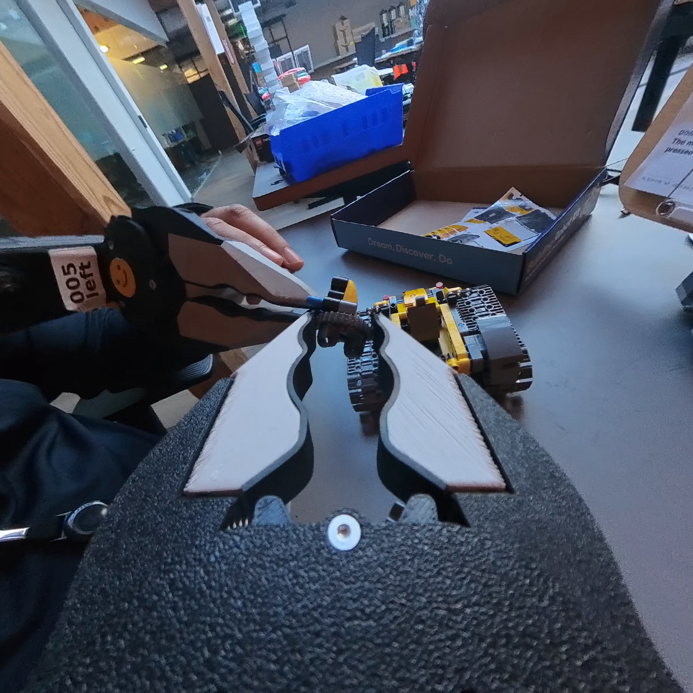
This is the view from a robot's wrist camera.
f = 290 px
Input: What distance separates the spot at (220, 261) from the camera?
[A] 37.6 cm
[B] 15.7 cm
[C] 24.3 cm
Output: B
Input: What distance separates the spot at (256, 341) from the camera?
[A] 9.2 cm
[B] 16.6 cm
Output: B
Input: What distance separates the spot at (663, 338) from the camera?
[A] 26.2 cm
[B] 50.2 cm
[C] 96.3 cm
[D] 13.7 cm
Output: A
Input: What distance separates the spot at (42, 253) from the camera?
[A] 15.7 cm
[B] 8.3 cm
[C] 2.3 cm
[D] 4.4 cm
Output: A
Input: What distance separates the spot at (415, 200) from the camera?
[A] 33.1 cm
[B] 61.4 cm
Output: B
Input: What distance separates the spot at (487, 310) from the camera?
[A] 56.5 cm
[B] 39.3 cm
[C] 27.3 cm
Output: C
